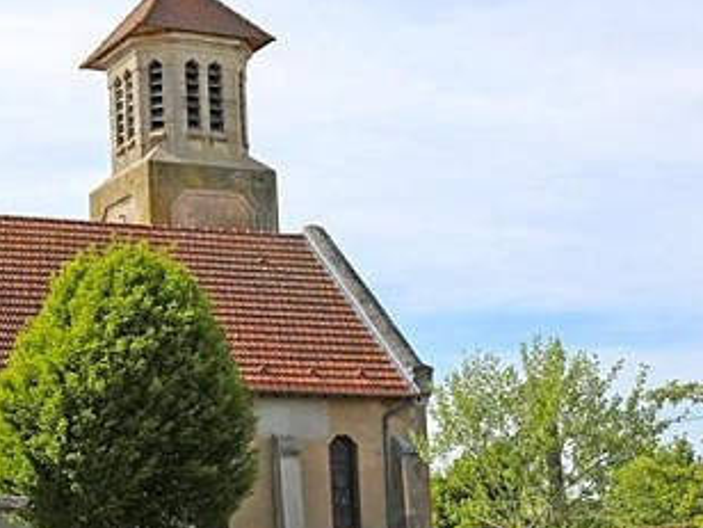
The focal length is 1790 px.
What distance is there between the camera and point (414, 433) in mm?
44506

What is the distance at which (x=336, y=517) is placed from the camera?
1725 inches

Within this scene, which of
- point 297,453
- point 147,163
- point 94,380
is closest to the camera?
point 94,380

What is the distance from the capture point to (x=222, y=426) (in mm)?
37825

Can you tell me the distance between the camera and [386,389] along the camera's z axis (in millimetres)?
44330

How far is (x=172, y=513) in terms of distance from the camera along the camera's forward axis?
123 feet

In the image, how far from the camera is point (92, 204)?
56.6m

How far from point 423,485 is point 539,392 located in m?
12.1

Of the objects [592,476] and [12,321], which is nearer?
[12,321]

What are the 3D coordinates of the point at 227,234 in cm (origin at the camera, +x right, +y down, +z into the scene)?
(-328, -79, 4730)

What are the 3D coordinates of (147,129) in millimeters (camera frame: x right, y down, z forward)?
(-6184, -4087, 54309)

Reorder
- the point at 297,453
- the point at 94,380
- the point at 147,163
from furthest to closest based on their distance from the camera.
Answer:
the point at 147,163 > the point at 297,453 > the point at 94,380

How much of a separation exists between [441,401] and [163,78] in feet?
43.2

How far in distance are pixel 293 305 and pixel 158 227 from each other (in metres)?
4.26

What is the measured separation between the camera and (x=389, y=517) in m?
44.4

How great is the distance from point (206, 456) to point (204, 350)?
2.29 metres

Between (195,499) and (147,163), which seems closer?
(195,499)

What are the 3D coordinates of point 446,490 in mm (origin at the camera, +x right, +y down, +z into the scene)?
(3276, 7802, 61993)

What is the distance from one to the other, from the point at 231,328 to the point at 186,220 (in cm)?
965

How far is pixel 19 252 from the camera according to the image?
43.9 meters

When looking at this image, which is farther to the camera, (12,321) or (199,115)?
(199,115)

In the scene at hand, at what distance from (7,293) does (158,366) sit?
678 centimetres

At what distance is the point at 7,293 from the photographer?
140 ft
